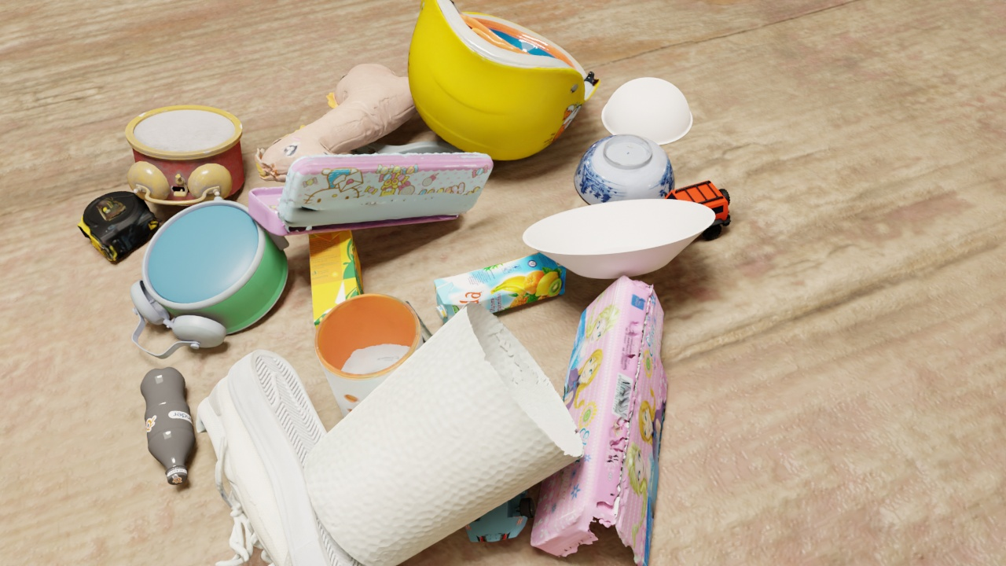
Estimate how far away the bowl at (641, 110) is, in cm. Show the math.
Edge pixels: (601, 113), (692, 113)
Physical size ≈ 11.0 cm
Size in the image = 692 - 601 = 91 px
Focal length ≈ 720 px
Depth = focal length · physical size / size in the image = 720 · 11.0 / 91 = 87.0 cm
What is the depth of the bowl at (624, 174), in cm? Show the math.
Edge pixels: (574, 175), (673, 175)
Physical size ≈ 11.0 cm
Size in the image = 673 - 574 = 99 px
Depth = focal length · physical size / size in the image = 720 · 11.0 / 99 = 80.0 cm
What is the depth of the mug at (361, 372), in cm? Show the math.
Edge pixels: (328, 382), (411, 305)
Physical size ≈ 9.4 cm
Size in the image = √((411 - 328)² + (382 - 305)²) = 113 px
Depth = focal length · physical size / size in the image = 720 · 9.4 / 113 = 59.9 cm
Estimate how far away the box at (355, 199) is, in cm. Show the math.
Edge pixels: (248, 199), (487, 179)
Physical size ≈ 23.2 cm
Size in the image = √((487 - 248)² + (199 - 179)²) = 240 px
Depth = focal length · physical size / size in the image = 720 · 23.2 / 240 = 69.6 cm
